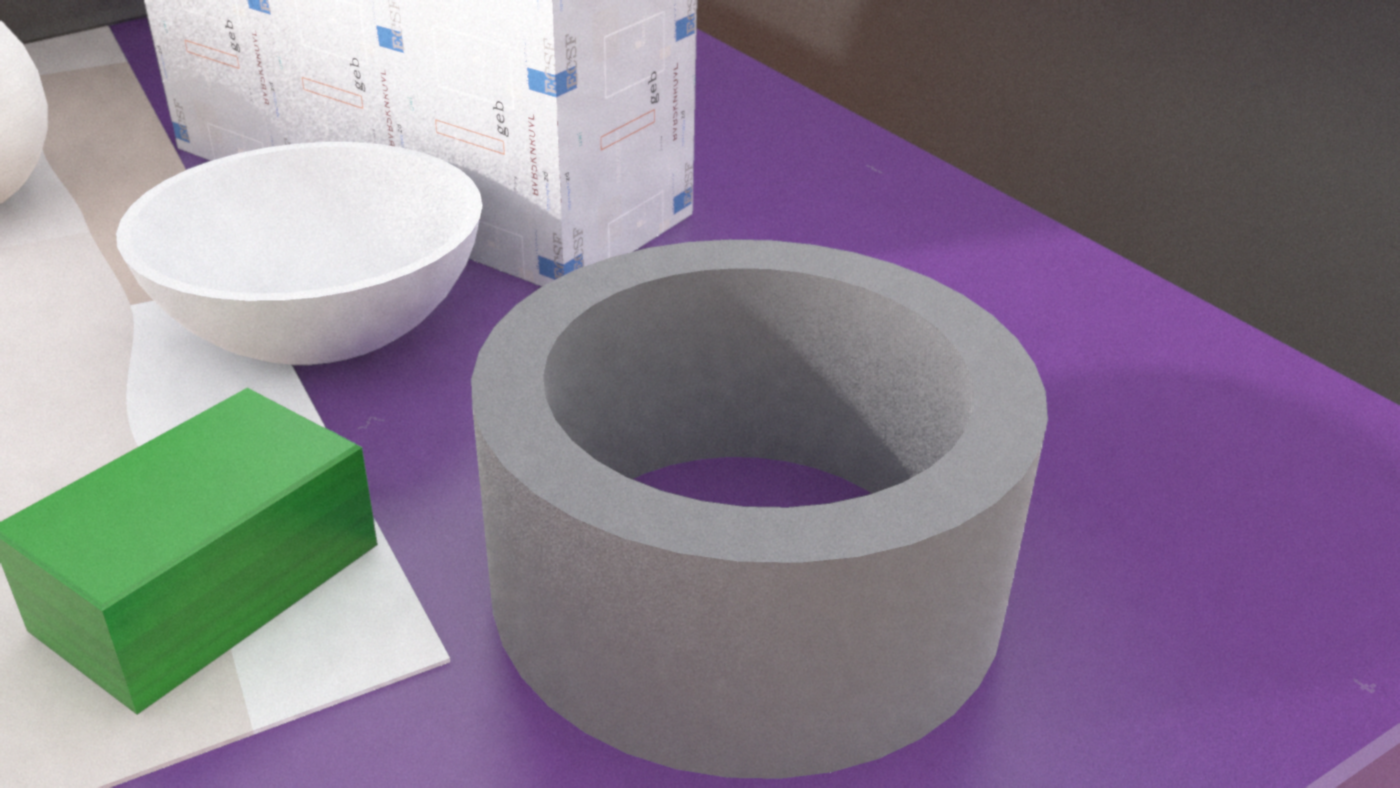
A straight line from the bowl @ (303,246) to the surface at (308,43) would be 2.3 inches long.
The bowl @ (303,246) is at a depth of 13.4 inches.
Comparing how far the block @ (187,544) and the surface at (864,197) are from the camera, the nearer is the block @ (187,544).
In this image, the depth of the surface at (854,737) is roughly 8.2 inches.
